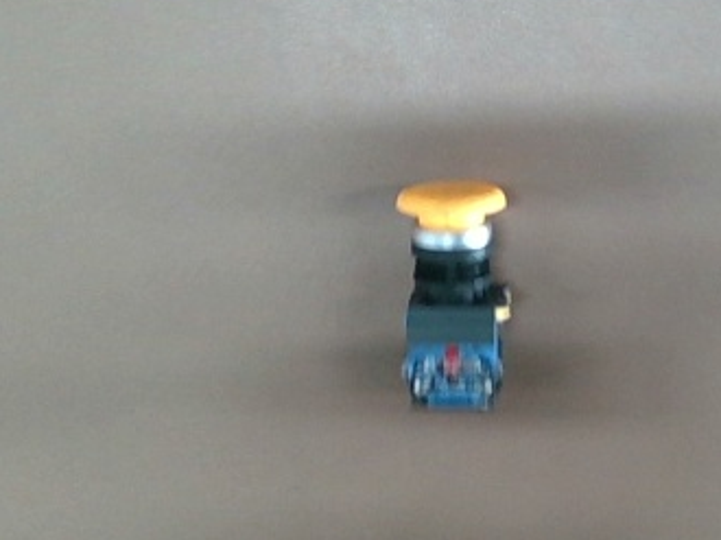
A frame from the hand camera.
- How much further away from here is point (217, 370) than point (674, 162)? [cm] Reply in plain English.
- 5.1 centimeters farther.
- Report the depth value at point (698, 471). [cm] Reply in plain English.
- Estimated at 33.2 centimeters.
- How much distance separates the camera from point (175, 108)? [cm] Reply in plain English.
- About 33.2 centimeters from the camera.
- At what distance from the camera does point (324, 16) appear? [cm] Reply in plain English.
- 31.4 centimeters, roughly.
- Estimate the distance from the camera to point (560, 270). [cm] Reply in plain English.
- Close to 32.2 centimeters.
